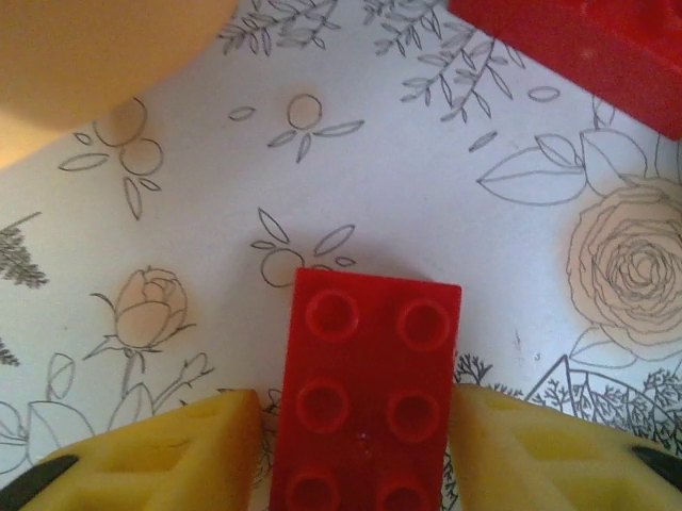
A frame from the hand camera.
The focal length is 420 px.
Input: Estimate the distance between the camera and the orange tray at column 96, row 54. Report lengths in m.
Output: 0.070
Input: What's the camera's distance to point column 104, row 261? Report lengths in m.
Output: 0.095
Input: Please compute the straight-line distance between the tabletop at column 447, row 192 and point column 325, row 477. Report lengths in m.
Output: 0.065
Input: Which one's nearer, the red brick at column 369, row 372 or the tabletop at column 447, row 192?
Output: red brick
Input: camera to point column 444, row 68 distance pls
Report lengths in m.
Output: 0.098
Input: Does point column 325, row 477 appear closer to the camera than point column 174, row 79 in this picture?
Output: yes
